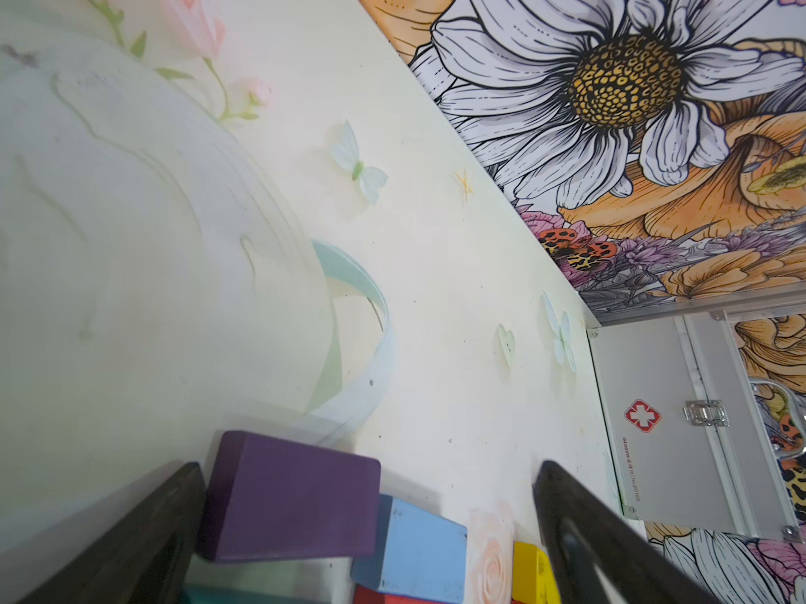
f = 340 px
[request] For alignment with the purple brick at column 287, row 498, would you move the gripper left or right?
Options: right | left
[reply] left
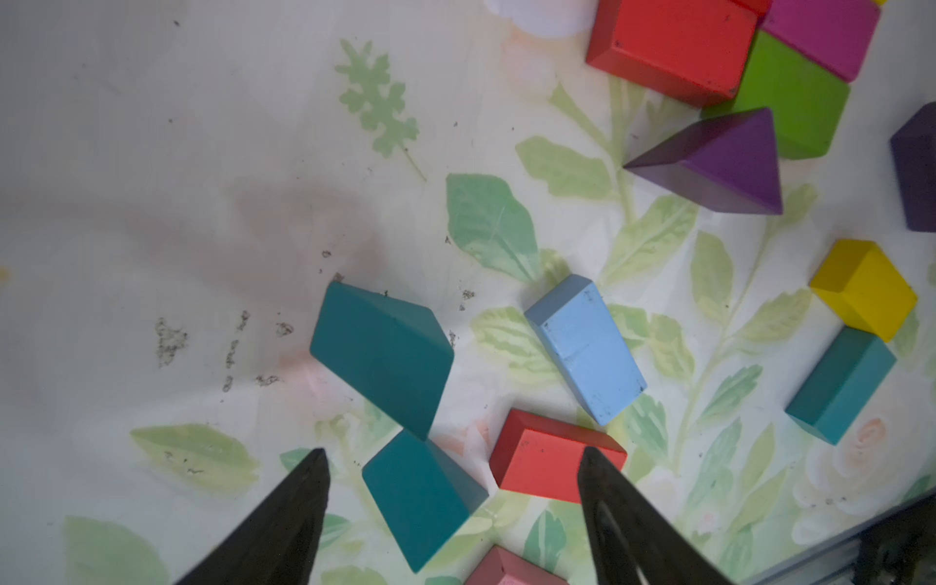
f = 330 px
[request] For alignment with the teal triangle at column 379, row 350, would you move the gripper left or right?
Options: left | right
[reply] left
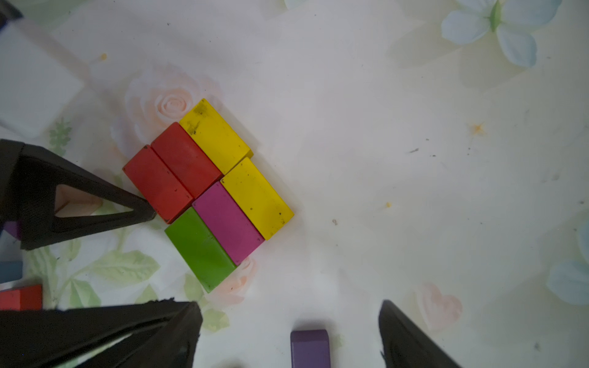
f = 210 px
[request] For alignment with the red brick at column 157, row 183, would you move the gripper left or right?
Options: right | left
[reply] left
